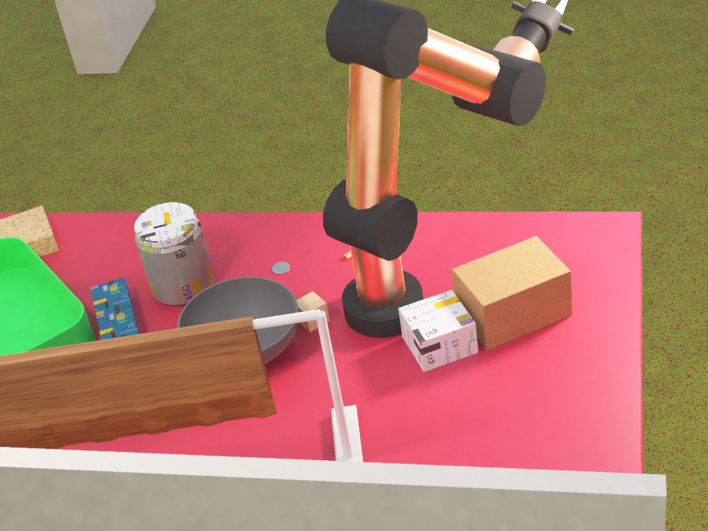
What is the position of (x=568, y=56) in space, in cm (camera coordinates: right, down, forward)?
(59.6, -58.2, 350.2)

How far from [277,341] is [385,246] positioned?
0.176 meters

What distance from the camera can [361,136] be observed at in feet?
4.758

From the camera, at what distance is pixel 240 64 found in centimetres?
370.8

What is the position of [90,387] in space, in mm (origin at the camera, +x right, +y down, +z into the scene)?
(-276, 128, 1315)

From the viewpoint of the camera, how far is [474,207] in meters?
3.027

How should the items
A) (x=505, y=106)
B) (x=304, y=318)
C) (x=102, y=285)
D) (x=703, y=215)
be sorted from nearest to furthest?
(x=304, y=318), (x=505, y=106), (x=102, y=285), (x=703, y=215)

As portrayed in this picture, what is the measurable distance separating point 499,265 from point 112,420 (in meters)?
0.508

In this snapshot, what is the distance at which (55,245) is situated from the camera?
1817 mm

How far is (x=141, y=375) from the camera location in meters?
1.312

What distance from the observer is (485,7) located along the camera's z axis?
3.781 metres

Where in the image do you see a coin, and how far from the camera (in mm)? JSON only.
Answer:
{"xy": [280, 268], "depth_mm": 1722}

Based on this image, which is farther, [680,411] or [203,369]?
[680,411]

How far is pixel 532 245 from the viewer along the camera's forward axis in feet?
5.169

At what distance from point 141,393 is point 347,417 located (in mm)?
266

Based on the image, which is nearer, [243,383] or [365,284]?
[243,383]

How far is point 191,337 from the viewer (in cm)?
128.7

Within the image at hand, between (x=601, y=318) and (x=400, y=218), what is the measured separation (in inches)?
11.31
